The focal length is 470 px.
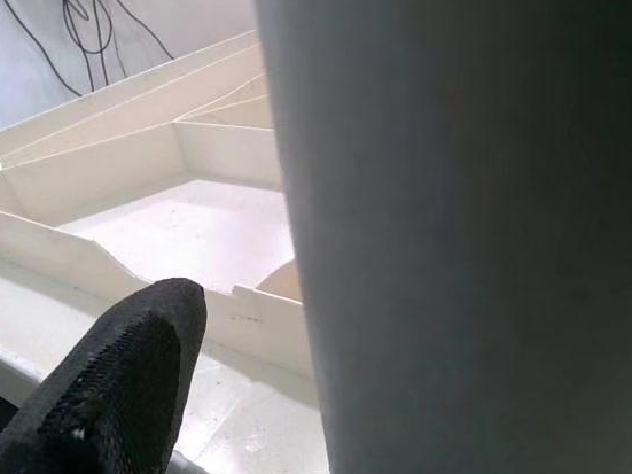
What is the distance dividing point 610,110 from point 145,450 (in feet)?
0.330

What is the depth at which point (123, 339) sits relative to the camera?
0.074 metres

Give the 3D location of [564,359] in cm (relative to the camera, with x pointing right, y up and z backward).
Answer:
(4.0, -2.0, -7.4)

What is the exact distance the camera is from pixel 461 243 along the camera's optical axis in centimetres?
8.2

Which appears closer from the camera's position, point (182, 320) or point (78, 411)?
point (78, 411)

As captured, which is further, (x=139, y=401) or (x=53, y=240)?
(x=53, y=240)

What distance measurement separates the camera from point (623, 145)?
8.6cm

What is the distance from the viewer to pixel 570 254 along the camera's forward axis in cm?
7.2

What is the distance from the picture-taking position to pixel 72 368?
6.9 centimetres

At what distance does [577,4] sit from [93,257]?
168mm

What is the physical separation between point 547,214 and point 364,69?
42mm

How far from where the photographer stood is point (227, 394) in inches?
5.67

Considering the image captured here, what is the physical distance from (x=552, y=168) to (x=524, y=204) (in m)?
0.025

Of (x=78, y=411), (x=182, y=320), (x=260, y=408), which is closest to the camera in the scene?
(x=78, y=411)

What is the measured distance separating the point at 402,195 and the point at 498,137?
1.11 inches

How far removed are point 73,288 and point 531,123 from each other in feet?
0.618

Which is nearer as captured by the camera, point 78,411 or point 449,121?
point 78,411

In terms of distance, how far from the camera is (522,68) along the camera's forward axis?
91 millimetres

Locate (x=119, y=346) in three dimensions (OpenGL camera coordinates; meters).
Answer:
(-0.030, -0.017, -0.072)

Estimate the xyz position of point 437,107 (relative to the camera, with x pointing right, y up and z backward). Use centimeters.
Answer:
(2.8, 2.9, -10.5)

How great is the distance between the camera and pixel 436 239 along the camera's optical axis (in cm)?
8.6

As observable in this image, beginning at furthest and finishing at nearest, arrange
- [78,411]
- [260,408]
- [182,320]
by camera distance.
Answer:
[260,408]
[182,320]
[78,411]

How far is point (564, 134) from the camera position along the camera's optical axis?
9.1cm
